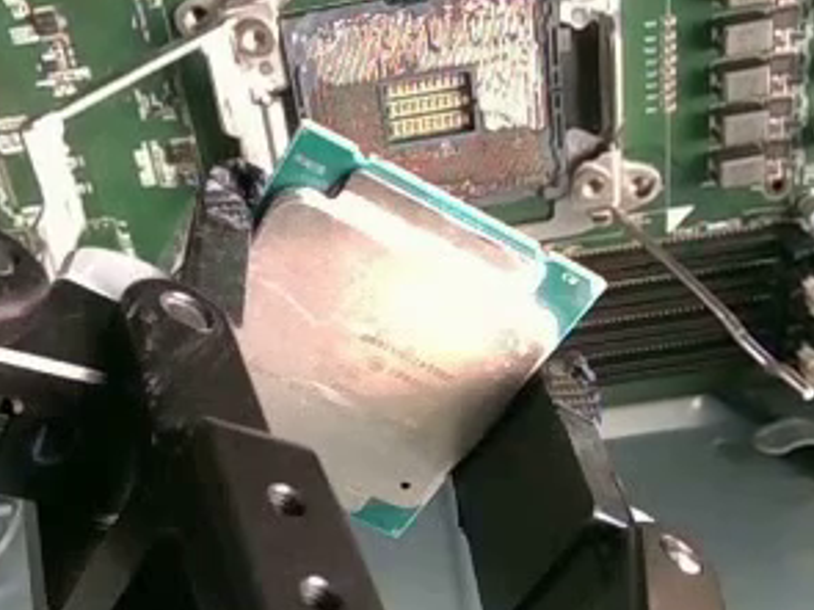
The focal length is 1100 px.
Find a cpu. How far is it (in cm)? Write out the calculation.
Pixel: (390, 318)
Opposite edges: (255, 223), (499, 413)
Apparent span = √((499 − 255)² + (413 − 223)²) = 309 px
Actual span ≈ 4.2 cm
Distance from the camera = focal length × actual span ÷ apparent span = 1100 × 4.2 ÷ 309 = 15.0 cm
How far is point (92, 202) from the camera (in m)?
0.261
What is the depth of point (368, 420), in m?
0.150
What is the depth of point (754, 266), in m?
0.268
